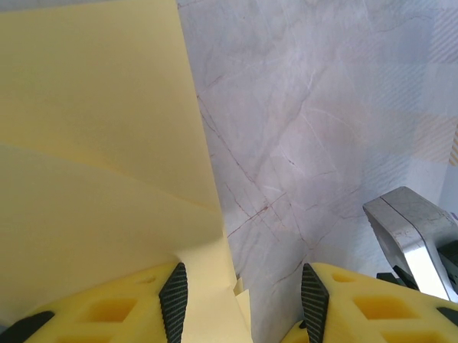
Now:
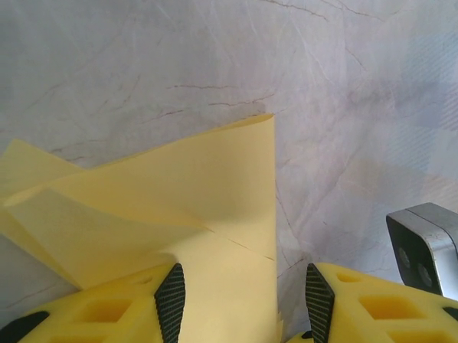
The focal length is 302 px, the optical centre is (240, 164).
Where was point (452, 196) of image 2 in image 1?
[445, 131]
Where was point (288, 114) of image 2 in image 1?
[206, 8]
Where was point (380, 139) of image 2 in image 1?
[353, 58]
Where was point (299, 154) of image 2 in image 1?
[237, 69]
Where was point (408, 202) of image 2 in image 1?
[396, 137]
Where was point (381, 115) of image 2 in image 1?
[351, 26]
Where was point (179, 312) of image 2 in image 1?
on the gripper
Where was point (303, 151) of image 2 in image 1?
[242, 66]
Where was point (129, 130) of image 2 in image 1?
out of view
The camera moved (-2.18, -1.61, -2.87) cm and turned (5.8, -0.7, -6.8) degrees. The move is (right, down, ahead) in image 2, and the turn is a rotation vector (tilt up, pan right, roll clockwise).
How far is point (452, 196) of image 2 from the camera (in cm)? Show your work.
In image 1: (445, 131)
Lens distortion: small
With the camera's turn undone = (445, 131) rotated by (-5.8, 0.7, 6.8) degrees = (451, 186)
Shift in y = 186 − 196 = -10 px
Pixels from centre = 186 − 164 = 22 px
Depth = (focal length × move down − pixels from centre × move ahead) ÷ shift = (302 × (-1.61) − 22 × (-2.87)) ÷ (-10) = (-486.22 − (-63.14)) ÷ (-10) = -423.08 ÷ (-10) = 42.3 cm
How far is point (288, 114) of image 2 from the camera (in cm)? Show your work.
In image 1: (206, 8)
Lens distortion: small
With the camera's turn undone = (206, 8) rotated by (-5.8, 0.7, 6.8) degrees = (227, 42)
Shift in y = 42 − 114 = -72 px
Pixels from centre = 42 − 164 = -122 px
Depth = (focal length × move down − pixels from centre × move ahead) ÷ shift = (302 × (-1.61) − (-122) × (-2.87)) ÷ (-72) = (-486.22 − 350.14) ÷ (-72) = -836.36 ÷ (-72) = 11.6 cm
